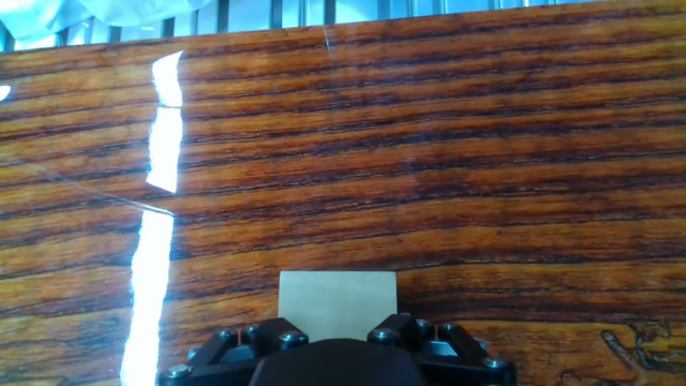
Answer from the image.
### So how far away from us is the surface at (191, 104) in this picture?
345 mm

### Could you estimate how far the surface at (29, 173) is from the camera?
338 mm

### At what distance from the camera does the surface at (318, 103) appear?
342 mm

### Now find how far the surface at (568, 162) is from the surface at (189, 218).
258 mm

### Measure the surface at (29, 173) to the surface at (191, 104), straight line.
121 mm

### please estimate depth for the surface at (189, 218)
328 mm

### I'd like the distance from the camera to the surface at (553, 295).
309 mm

